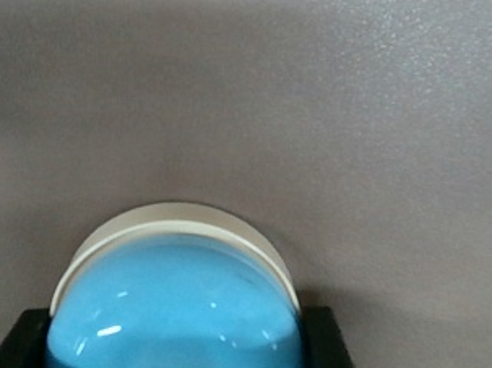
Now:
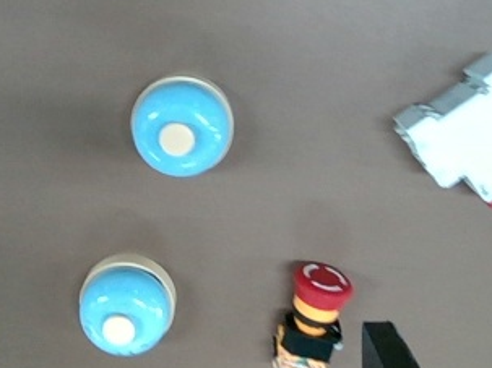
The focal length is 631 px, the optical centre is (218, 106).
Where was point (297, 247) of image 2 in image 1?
out of view
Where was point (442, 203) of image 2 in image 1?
out of view
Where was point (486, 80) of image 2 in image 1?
out of view
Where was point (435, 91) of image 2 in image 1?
out of view
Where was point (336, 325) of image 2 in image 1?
out of view
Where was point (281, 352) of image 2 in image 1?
out of view
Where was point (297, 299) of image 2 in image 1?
out of view
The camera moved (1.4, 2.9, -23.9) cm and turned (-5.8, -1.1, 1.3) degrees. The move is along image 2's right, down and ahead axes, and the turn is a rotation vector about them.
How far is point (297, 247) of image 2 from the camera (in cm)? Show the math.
Match in image 1: out of view, so can't triangulate
Depth by eye: about 41.4 cm
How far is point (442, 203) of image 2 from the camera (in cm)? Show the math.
Match in image 1: out of view, so can't triangulate
Depth by eye: about 40.4 cm
